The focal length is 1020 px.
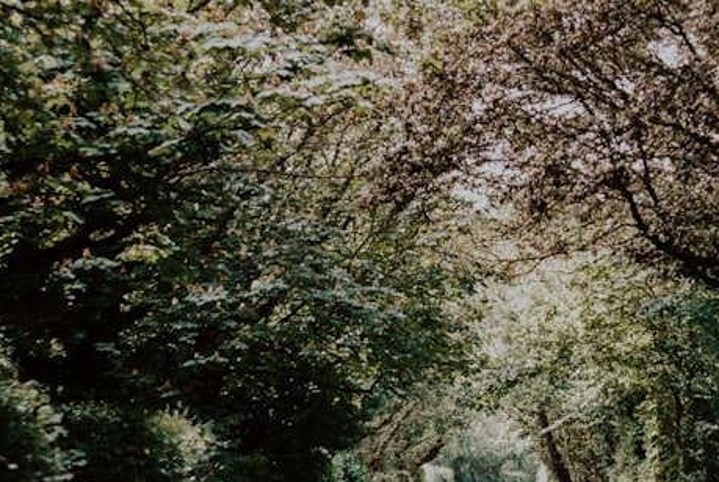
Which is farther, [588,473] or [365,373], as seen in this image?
[588,473]

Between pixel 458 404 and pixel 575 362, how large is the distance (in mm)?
10810

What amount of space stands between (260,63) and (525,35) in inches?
107

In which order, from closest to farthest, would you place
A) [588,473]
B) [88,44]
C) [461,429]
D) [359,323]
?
1. [88,44]
2. [359,323]
3. [588,473]
4. [461,429]

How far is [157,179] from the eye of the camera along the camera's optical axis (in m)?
10.6

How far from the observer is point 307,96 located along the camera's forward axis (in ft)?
31.7

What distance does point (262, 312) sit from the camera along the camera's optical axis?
16.8 m

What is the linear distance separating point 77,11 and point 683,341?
1436 cm

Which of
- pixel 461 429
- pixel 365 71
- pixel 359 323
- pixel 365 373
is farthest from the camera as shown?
pixel 461 429

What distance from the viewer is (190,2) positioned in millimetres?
11771

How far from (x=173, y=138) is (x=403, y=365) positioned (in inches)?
408

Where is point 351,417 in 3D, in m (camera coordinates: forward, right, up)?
(23.27, -0.15, -3.99)

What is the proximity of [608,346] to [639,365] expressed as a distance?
2.57 feet

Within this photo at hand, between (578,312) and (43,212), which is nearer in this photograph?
(43,212)

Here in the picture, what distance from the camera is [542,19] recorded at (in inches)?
405

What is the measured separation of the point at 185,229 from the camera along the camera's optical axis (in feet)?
44.6

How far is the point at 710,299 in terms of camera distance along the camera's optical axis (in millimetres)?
14004

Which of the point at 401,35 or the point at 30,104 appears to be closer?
the point at 30,104

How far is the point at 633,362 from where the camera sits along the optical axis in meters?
20.5

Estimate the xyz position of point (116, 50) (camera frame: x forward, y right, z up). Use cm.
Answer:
(834, -193, 153)

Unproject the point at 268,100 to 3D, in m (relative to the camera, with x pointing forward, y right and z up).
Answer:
(10.68, -0.93, 1.46)

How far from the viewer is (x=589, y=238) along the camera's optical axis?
12470 mm

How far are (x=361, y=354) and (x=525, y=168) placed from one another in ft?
26.8
